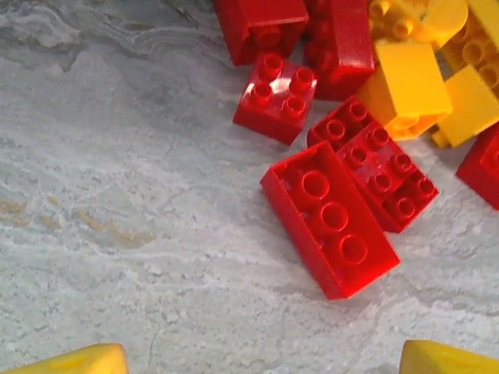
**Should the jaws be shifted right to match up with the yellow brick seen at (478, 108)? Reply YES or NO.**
YES

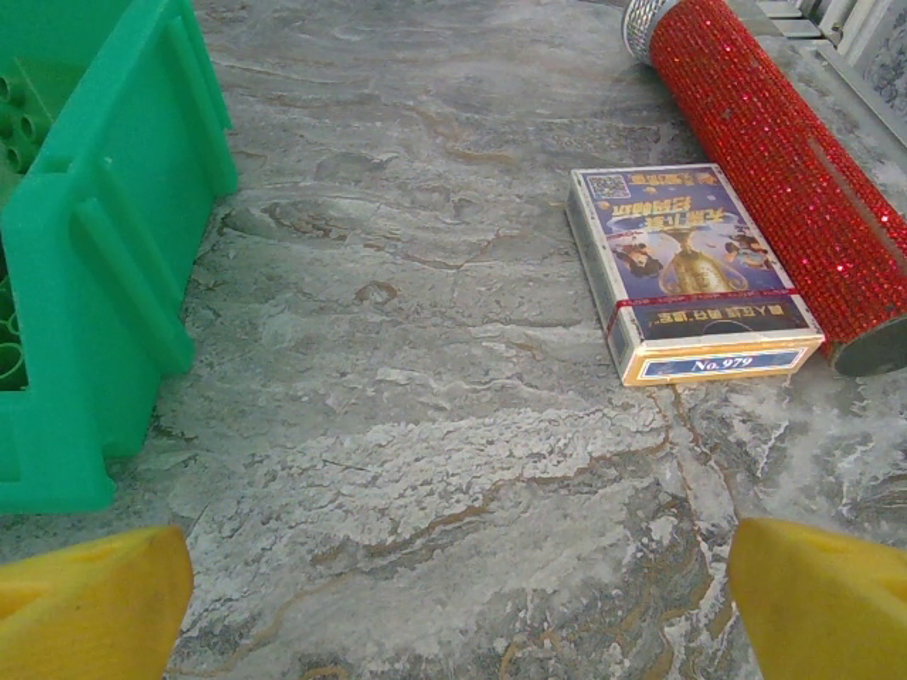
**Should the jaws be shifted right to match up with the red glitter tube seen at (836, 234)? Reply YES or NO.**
YES

